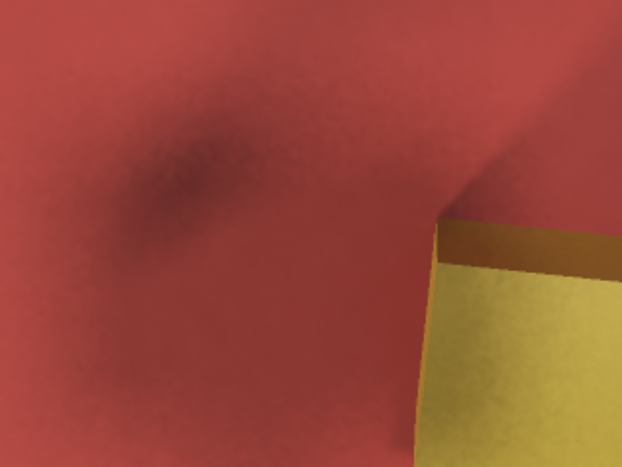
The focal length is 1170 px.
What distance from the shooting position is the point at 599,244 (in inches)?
5.77

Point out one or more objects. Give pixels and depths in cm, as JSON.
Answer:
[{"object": "block", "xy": [544, 367], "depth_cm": 13.0}]

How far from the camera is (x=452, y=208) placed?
0.15m

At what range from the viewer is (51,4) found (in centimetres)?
15.5

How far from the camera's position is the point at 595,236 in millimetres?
151
